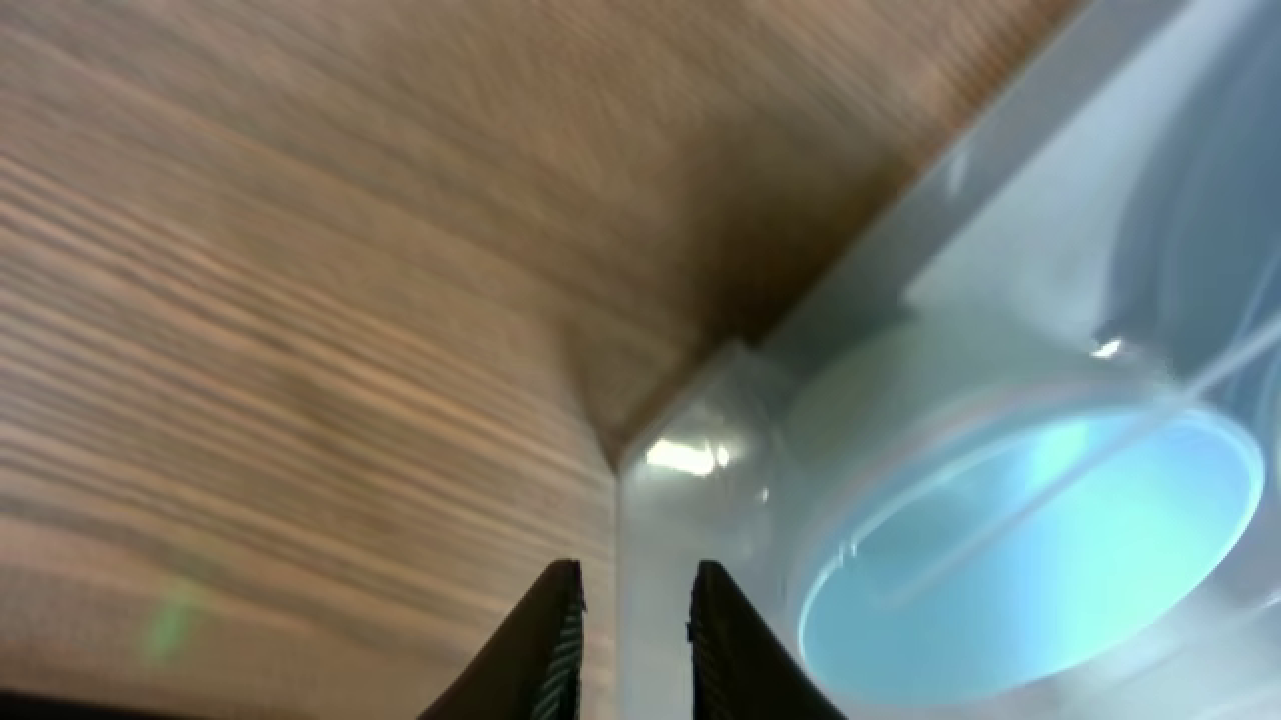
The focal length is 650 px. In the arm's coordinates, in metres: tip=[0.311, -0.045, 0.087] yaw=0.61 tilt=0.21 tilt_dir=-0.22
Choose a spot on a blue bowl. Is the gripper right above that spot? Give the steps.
Blue bowl: pixel (1105, 559)
Where the gripper would land: (584, 272)
Gap right in the image ≈ 0.139 m
Gap up in the image ≈ -0.066 m
Image right, in the arm's axes = (cos(yaw), sin(yaw)) = (cos(0.61), sin(0.61)) = (0.820, 0.573)
Image up, in the arm's axes = (-sin(yaw), cos(yaw)) = (-0.573, 0.820)
Move = gap right × image right + gap up × image up = 0.139 × (0.820, 0.573) + (-0.066) × (-0.573, 0.820) = (0.152, 0.026) m
New position = tip + move = (0.311, -0.045) + (0.152, 0.026) = (0.463, -0.019) m
Distance to move = √(0.152² + 0.026²) = 0.154 m
Lined up (within 0.02 m)? 0.154 ≥ 0.02, so no
